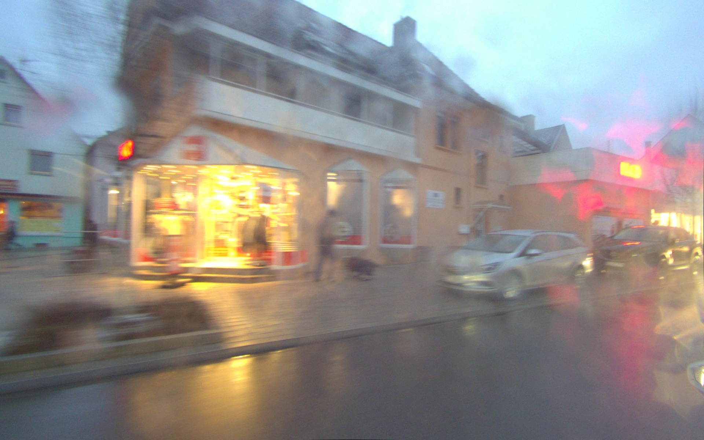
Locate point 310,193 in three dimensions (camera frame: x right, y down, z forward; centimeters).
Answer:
(-137, -89, 1133)

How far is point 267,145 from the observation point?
10366 millimetres

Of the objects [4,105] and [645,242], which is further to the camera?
[4,105]

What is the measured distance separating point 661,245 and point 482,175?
841 centimetres

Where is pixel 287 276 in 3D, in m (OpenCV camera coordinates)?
(-1.80, 1.38, 9.70)

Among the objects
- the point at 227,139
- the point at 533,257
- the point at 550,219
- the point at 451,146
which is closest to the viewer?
the point at 533,257

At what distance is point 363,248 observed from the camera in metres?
12.8

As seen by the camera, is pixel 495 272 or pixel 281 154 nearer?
pixel 495 272

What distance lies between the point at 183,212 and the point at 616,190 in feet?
65.7

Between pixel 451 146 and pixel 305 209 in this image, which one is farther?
pixel 451 146

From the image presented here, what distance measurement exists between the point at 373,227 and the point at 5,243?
2300cm

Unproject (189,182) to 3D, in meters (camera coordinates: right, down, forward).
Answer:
(-5.00, -1.19, 10.95)

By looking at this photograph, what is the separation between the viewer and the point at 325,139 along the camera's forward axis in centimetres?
1138

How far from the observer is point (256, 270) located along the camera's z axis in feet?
30.9

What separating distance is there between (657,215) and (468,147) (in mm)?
15715

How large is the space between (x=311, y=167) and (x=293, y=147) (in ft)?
2.71

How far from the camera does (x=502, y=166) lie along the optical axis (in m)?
19.4

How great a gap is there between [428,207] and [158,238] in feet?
33.1

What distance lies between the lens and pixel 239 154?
900cm

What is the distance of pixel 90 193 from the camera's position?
24.5 m

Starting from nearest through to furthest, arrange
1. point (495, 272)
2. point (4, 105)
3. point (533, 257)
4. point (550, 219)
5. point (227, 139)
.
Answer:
point (495, 272), point (533, 257), point (227, 139), point (550, 219), point (4, 105)

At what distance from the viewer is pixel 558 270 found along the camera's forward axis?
341 inches

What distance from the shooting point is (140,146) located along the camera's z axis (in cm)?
545
